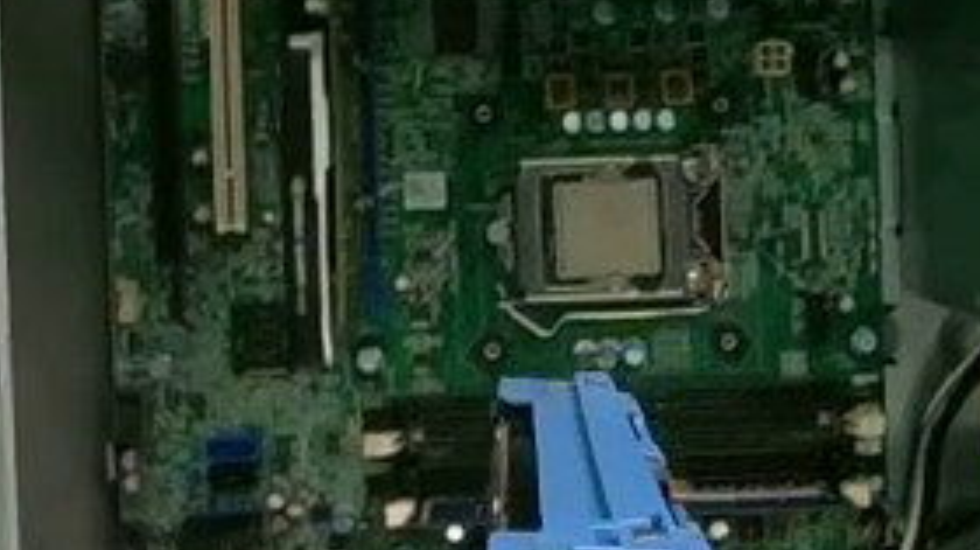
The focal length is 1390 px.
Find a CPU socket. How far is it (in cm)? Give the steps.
Position in the image: (614, 236)
Opposite edges: (514, 242), (724, 231)
Apparent span = sqrt((724 - 514)^2 + (242 - 231)^2) = 210 px
Actual span ≈ 6.6 cm
Depth = focal length * actual span / apparent span = 1390 * 6.6 / 210 = 43.7 cm
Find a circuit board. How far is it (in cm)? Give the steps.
Position in the image: (435, 145)
Opposite edges: (112, 229), (878, 206)
Apparent span = sqrt((878 - 112)^2 + (229 - 206)^2) = 766 px
Actual span ≈ 24.2 cm
Depth = focal length * actual span / apparent span = 1390 * 24.2 / 766 = 43.9 cm
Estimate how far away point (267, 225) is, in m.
0.436
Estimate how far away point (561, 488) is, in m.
0.173
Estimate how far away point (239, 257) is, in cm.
43.6
